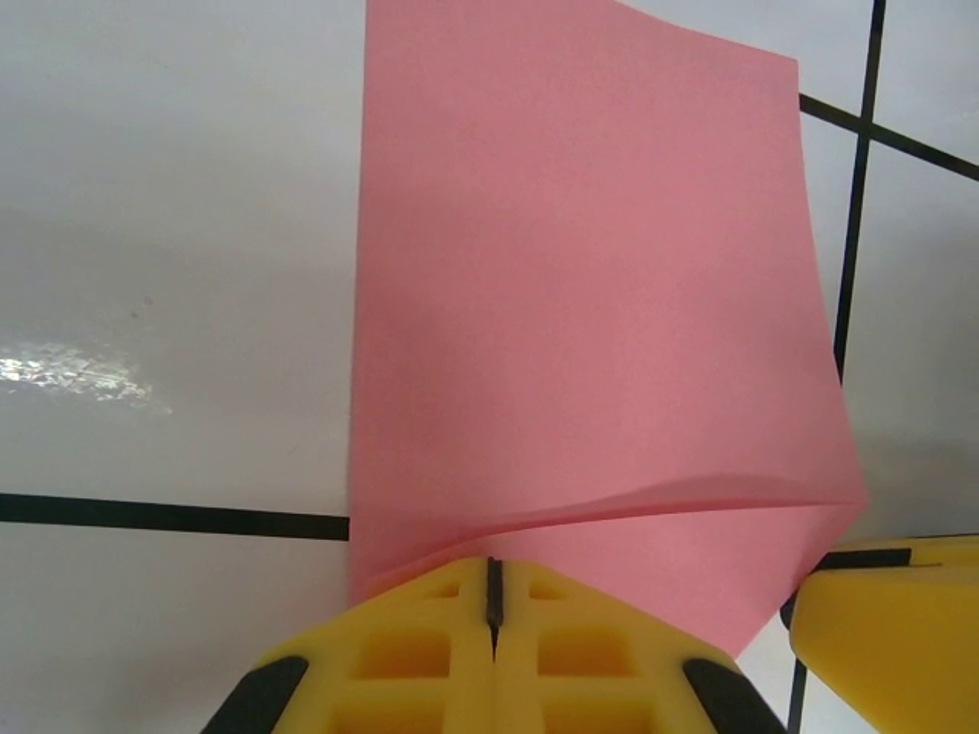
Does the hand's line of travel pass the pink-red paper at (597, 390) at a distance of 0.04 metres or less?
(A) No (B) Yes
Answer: (B) Yes
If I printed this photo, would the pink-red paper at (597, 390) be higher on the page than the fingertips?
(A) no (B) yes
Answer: (B) yes
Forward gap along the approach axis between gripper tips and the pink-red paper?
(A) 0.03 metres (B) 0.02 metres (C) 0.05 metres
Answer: (A) 0.03 metres
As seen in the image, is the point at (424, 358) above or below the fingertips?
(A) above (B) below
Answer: (A) above
